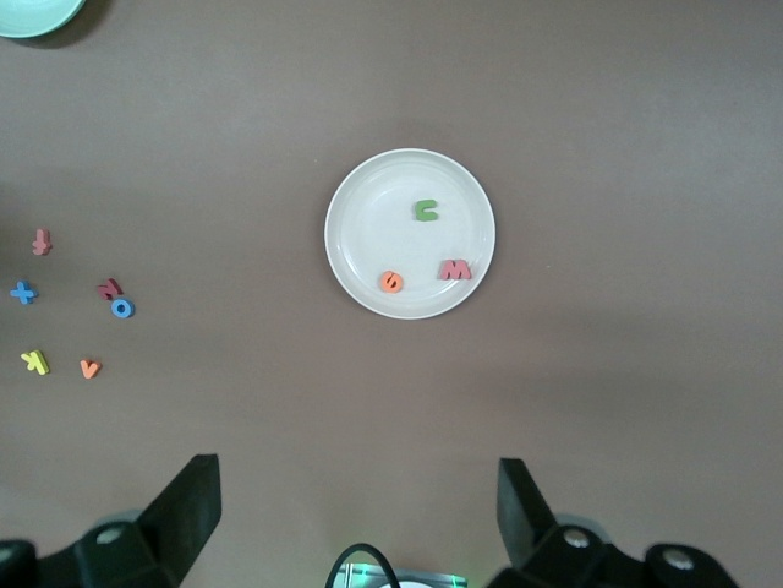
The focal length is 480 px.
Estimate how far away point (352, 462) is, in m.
0.649
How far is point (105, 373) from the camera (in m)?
0.635
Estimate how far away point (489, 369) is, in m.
0.608
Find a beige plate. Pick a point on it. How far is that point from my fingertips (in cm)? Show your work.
Where the fingertips would meet: at (363, 468), depth ≈ 16.4 cm
Beige plate: at (410, 234), depth ≈ 56.8 cm
Forward = object depth − fingertip depth = 56.8 − 16.4 = 40.4 cm
Right of the fingertips ≈ 3.0 cm
Down from the fingertips ≈ -13.3 cm
Straight-line distance = √(forward² + right² + down²) = √(40.4² + 3.0² + (-13.3)²) = 42.6 cm
